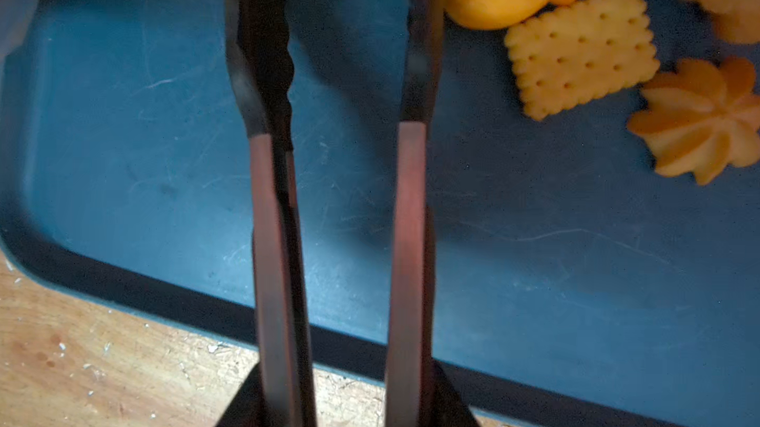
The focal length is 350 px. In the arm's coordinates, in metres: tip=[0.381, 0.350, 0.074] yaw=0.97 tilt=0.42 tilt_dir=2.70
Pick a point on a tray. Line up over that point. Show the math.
Tray: at (651, 310)
Going straight down, the gripper lands at: (359, 302)
Error right in the image ≈ 0.116 m
Error up in the image ≈ 0.000 m
Image right, in the arm's axes = (cos(yaw), sin(yaw)) = (cos(0.97), sin(0.97)) = (0.565, 0.825)
Image up, in the arm's axes = (-sin(yaw), cos(yaw)) = (-0.825, 0.565)
Move = error right × image right + error up × image up = 0.116 × (0.565, 0.825) + 0.000 × (-0.825, 0.565) = (0.066, 0.096) m
Target = tip + move = (0.381, 0.350) + (0.066, 0.096) = (0.447, 0.446) m
Length of the move = √(0.066² + 0.096²) = 0.116 m
Lined up before the move (within 0.02 m)? 0.116 ≥ 0.02, so no
